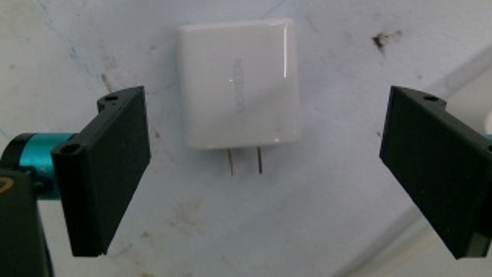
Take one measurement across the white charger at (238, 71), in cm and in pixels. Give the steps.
Real span ≈ 4.7 cm
Edge pixels: (235, 22), (243, 145)
Apparent span = sqrt((243 - 235)^2 + (145 - 22)^2) = 123 px
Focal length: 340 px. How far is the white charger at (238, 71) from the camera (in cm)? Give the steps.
Depth = focal length * real span / apparent span = 340 * 4.7 / 123 = 13.0 cm
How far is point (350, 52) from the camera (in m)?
0.15
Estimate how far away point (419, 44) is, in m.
0.15
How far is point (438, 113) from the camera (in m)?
0.09
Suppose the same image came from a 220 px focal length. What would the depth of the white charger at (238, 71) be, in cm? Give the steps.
Depth = focal length * real span / apparent span = 220 * 4.7 / 123 = 8.4 cm
